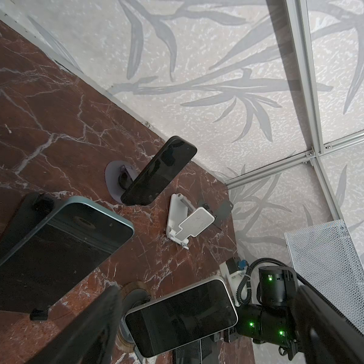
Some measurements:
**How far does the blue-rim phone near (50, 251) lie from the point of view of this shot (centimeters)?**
19.9 centimeters from the camera.

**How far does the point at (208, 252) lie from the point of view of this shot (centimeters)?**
59.7 centimeters from the camera.

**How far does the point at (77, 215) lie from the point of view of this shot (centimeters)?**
18.5 centimeters from the camera.

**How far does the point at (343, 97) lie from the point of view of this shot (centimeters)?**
52.5 centimeters from the camera.

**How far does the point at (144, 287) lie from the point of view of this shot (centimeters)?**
38.0 centimeters from the camera.

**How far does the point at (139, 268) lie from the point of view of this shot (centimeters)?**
39.1 centimeters from the camera.

